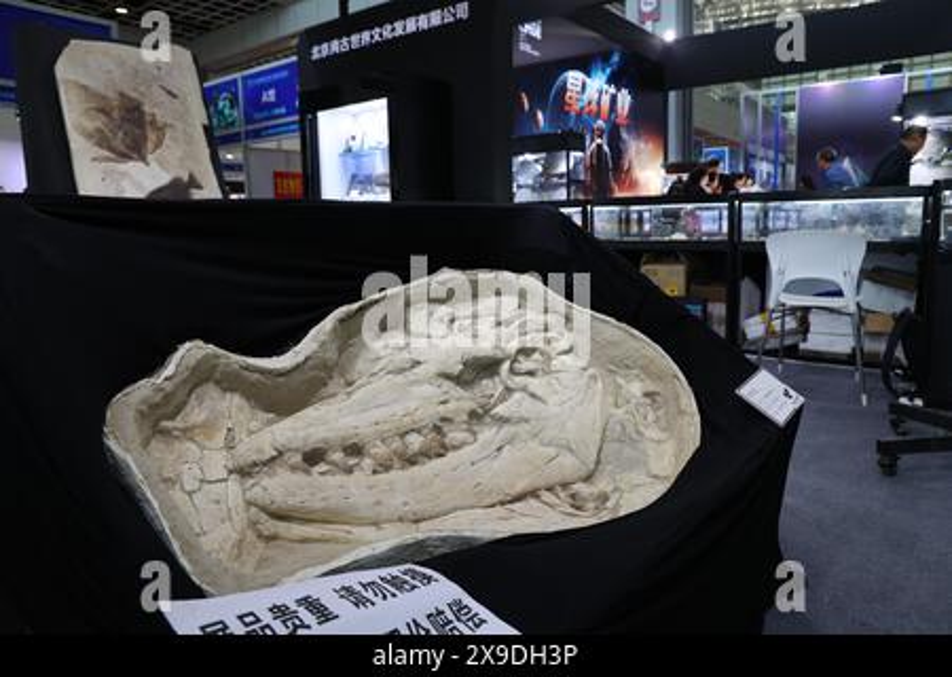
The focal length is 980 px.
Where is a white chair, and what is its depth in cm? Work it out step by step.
Location: (815, 271)
Opposite edges: (800, 231), (864, 405)
Span in the image = √((864 − 800)² + (405 − 231)²) = 185 px
Physical span ≈ 89.3 cm
Distance from the camera = focal length × physical span / span in the image = 980 × 89.3 / 185 = 473.0 cm
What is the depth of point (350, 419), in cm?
238.6
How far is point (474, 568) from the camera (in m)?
2.232
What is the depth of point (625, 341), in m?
2.705
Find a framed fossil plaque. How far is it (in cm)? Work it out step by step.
Location: (134, 123)
Opposite edges: (68, 45), (202, 197)
Span in the image = √((202 − 68)² + (197 − 45)²) = 203 px
Physical span ≈ 57.2 cm
Distance from the camera = focal length × physical span / span in the image = 980 × 57.2 / 203 = 276.1 cm
